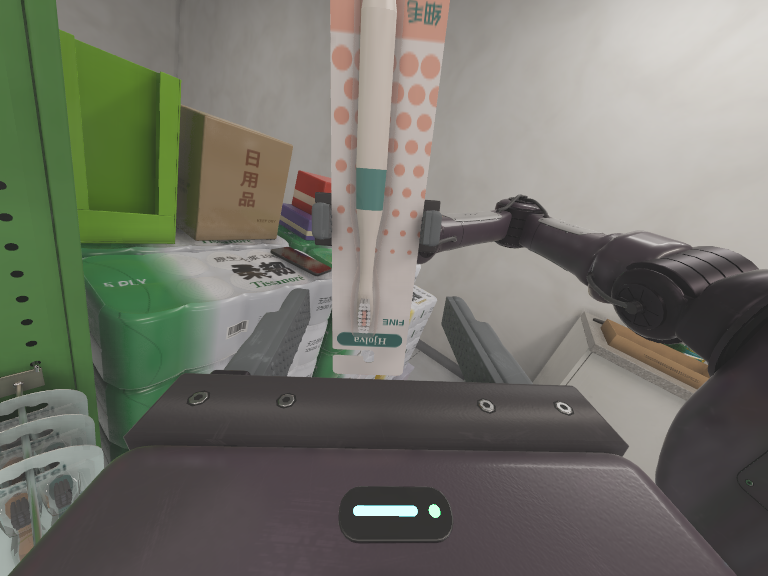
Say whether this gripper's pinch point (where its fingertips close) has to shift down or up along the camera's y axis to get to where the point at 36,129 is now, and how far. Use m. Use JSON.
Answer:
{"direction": "up", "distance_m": 0.131}

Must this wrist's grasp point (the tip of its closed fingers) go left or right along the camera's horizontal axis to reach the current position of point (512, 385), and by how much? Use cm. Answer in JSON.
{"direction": "right", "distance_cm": 4.0}

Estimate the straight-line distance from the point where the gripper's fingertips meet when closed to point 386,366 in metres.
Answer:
0.073

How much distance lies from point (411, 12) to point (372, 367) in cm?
21.4

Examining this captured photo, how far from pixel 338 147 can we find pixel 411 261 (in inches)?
3.16

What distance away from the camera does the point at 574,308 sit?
1713mm

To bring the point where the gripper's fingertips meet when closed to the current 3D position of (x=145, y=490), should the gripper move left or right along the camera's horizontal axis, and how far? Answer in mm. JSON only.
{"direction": "left", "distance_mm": 37}

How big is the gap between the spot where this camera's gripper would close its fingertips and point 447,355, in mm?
2209

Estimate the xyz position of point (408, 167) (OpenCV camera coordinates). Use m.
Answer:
(0.014, -0.070, 0.156)

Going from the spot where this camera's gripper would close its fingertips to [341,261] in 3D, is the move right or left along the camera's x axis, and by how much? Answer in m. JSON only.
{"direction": "left", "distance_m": 0.024}

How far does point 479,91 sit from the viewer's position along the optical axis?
5.940 ft

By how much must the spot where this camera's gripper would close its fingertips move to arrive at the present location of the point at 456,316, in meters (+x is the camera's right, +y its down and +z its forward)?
(0.042, 0.003, -0.022)

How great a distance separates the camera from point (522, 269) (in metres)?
1.838

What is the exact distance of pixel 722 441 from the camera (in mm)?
233

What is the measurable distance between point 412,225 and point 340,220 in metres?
0.045

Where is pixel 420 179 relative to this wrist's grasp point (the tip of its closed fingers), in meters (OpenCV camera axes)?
(0.025, -0.076, -0.004)

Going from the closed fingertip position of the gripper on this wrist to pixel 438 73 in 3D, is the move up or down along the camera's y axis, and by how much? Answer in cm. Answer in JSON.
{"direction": "up", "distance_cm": 12.2}

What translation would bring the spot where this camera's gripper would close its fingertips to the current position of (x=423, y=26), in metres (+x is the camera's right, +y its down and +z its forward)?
(0.023, -0.138, -0.033)

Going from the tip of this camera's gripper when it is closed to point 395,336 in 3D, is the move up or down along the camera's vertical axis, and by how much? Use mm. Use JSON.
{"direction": "down", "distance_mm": 25}

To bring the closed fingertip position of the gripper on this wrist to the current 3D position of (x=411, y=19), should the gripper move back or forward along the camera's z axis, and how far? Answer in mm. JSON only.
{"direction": "back", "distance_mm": 34}
